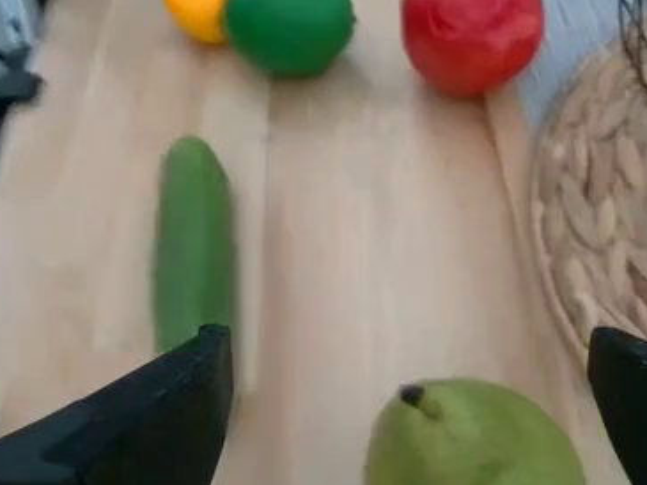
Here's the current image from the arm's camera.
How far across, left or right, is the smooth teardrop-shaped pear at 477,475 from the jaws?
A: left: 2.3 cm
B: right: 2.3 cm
B
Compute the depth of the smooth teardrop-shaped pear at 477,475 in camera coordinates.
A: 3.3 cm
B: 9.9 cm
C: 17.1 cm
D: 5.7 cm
C
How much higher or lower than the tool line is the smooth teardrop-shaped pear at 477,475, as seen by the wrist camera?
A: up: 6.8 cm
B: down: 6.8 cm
B
